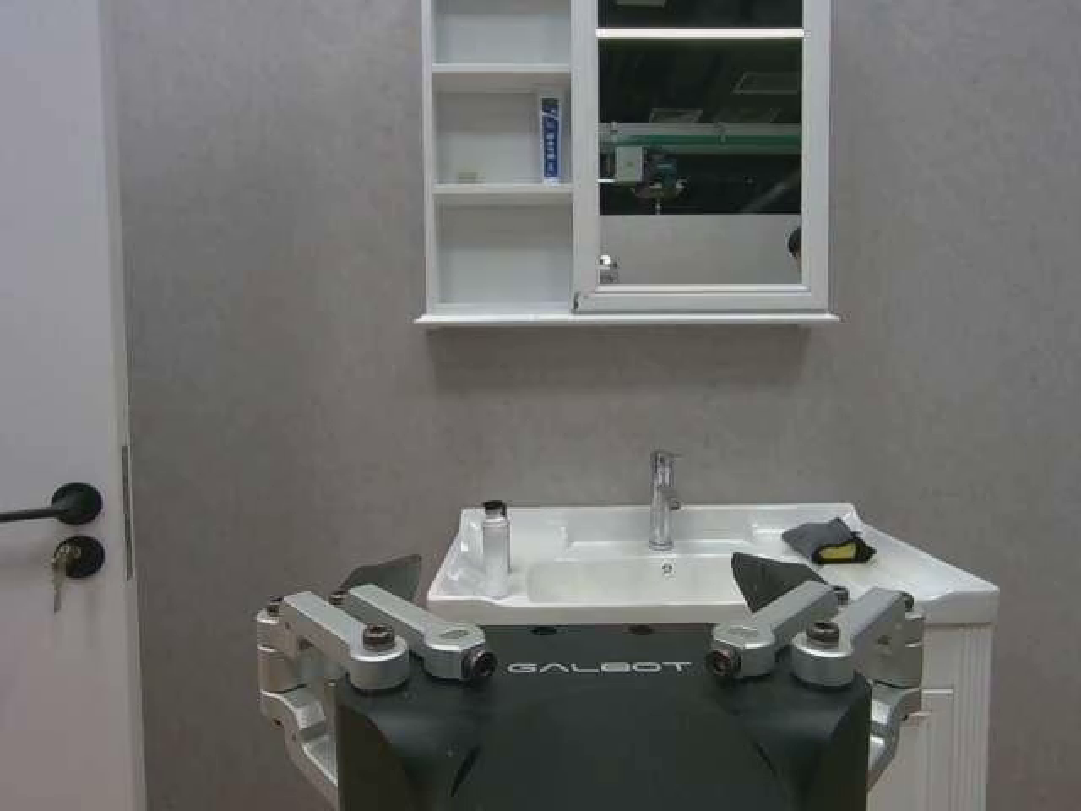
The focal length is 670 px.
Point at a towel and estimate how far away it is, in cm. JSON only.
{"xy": [828, 541], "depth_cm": 118.6}
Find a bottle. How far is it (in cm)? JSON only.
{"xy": [495, 544], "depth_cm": 100.1}
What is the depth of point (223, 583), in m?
1.366
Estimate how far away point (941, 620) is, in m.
0.900
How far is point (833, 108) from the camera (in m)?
1.319
